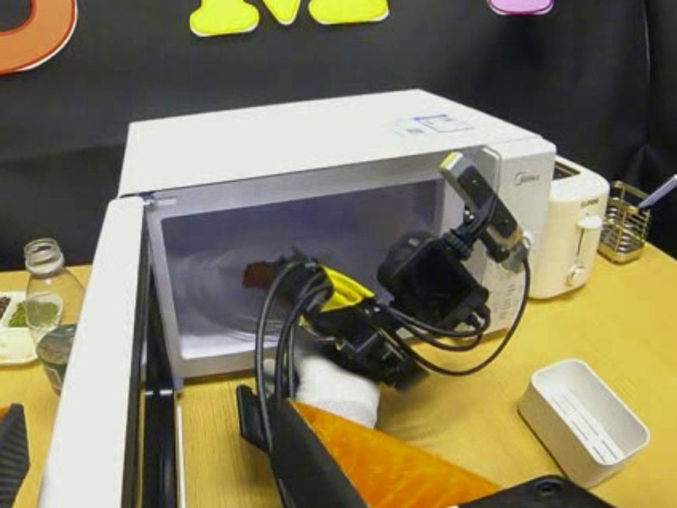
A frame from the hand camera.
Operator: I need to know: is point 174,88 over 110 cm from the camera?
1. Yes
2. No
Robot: 2
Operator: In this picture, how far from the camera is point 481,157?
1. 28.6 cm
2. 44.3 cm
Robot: 2
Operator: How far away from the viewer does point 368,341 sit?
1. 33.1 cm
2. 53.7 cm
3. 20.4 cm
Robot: 1
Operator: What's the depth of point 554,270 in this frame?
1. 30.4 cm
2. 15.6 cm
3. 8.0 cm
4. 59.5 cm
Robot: 4
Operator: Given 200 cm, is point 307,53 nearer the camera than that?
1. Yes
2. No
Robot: 1
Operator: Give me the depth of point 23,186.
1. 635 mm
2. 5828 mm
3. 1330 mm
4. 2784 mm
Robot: 1
